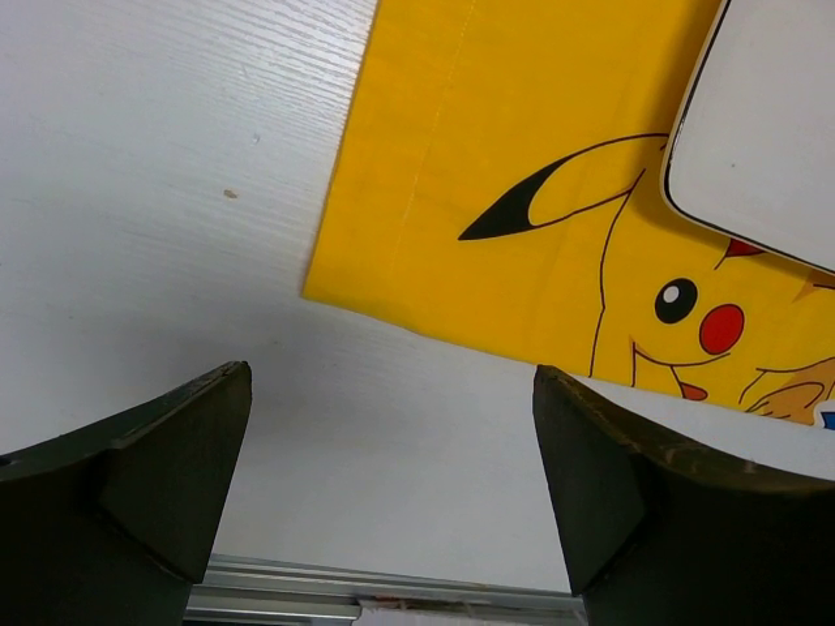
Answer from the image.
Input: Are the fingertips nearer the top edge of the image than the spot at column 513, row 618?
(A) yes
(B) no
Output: A
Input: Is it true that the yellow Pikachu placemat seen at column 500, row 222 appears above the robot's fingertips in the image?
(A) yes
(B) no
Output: A
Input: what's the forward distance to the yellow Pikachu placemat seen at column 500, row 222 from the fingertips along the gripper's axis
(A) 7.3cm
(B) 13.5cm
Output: B
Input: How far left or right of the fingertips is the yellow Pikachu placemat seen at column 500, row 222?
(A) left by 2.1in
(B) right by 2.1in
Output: B
